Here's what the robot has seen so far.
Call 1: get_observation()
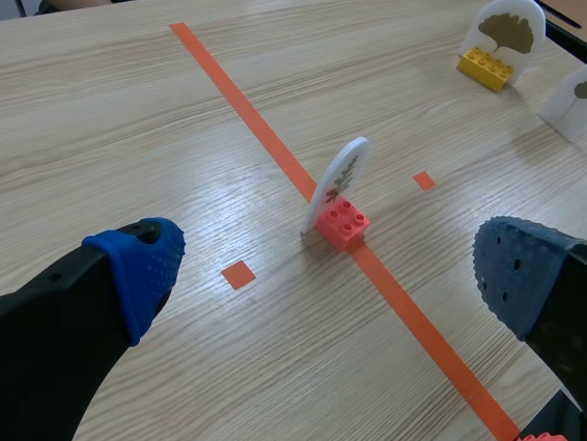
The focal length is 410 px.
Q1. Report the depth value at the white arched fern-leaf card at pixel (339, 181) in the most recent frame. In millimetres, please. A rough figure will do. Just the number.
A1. 314

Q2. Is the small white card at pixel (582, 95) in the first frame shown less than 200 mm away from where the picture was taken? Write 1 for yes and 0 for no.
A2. 0

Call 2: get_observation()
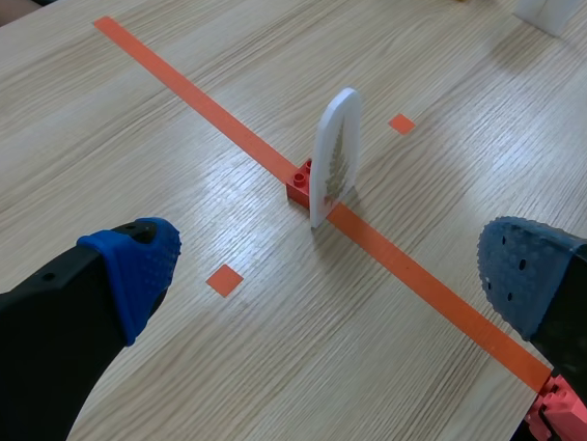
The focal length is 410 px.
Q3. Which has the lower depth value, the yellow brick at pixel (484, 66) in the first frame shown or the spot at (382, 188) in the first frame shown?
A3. spot at (382, 188) in the first frame shown

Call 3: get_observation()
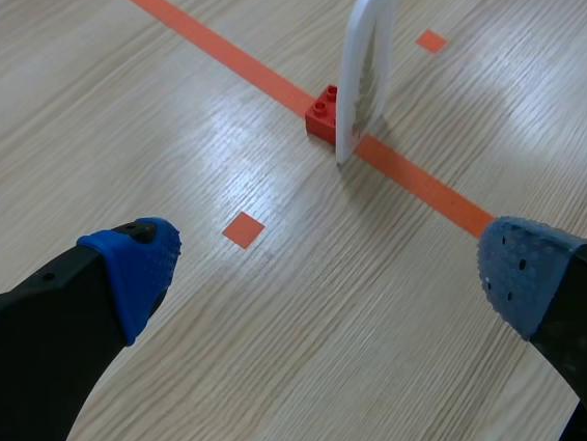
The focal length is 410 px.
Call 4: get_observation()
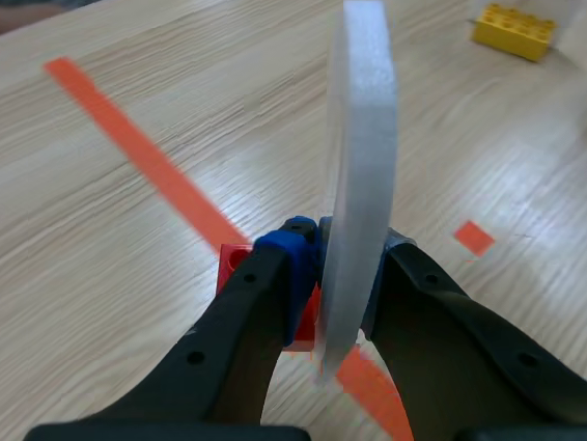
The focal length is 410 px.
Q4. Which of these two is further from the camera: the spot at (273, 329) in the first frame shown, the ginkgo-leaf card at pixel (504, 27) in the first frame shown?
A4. ginkgo-leaf card at pixel (504, 27) in the first frame shown

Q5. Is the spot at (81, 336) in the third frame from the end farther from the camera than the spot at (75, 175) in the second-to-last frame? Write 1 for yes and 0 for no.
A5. 0

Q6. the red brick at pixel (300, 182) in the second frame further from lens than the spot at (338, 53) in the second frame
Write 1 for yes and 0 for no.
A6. 0

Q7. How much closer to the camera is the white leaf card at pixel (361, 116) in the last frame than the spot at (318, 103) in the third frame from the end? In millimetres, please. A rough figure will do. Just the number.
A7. 320

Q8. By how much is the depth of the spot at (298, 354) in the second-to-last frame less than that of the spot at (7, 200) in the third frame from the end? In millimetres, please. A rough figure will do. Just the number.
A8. 102

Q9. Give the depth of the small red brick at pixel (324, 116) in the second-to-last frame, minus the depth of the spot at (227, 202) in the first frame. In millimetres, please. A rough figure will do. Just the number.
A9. -80

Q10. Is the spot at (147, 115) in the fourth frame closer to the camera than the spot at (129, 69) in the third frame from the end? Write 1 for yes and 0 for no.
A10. 1

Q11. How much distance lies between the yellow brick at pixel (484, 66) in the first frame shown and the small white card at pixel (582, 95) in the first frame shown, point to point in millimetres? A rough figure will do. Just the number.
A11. 118

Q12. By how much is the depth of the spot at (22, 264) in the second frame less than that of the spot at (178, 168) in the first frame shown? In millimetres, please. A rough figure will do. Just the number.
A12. 63

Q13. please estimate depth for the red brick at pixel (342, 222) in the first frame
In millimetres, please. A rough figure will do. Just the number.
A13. 343

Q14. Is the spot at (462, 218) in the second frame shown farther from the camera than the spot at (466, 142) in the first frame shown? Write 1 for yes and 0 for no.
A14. 0

